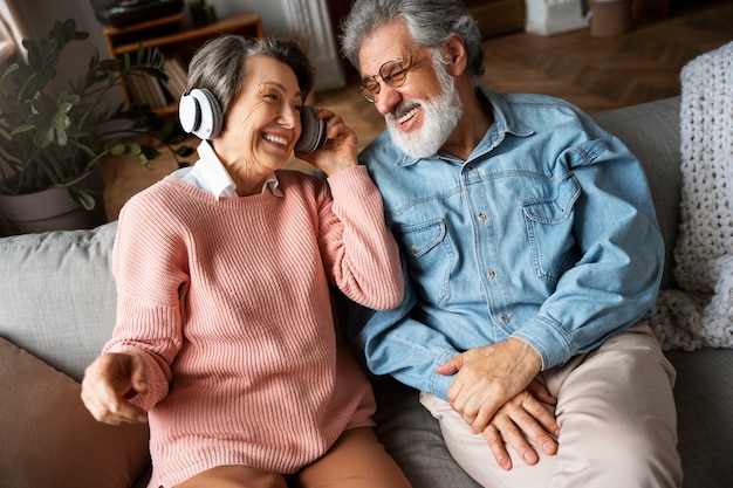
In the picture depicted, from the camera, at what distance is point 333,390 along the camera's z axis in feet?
4.69

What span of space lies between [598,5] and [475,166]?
13.8ft

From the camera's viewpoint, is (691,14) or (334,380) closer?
(334,380)

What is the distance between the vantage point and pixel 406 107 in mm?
1577

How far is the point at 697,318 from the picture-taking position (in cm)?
164

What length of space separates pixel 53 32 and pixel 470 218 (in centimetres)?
169

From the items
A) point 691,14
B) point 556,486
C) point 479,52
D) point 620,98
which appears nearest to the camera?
point 556,486

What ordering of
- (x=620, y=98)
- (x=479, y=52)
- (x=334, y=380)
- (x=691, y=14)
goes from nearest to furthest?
(x=334, y=380)
(x=479, y=52)
(x=620, y=98)
(x=691, y=14)

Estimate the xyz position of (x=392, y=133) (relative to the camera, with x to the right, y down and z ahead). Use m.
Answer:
(0.06, -0.25, 1.58)

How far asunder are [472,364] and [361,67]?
727 mm

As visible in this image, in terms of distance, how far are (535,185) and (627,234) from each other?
0.22 meters

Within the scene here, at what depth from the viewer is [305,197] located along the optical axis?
1.51 meters

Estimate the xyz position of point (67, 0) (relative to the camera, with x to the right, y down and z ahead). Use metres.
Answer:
(-1.93, -1.57, 4.45)

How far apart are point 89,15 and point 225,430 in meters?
4.05

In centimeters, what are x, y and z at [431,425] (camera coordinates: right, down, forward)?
(15, 42, 159)

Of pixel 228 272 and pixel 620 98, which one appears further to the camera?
pixel 620 98

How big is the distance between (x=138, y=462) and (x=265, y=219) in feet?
1.99

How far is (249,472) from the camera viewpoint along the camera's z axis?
4.26 ft

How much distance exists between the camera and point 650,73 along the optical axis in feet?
14.3

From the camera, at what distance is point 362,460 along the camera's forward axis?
1.38 m

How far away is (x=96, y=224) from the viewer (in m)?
2.69

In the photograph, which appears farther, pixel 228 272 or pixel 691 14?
pixel 691 14

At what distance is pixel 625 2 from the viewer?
5062 mm
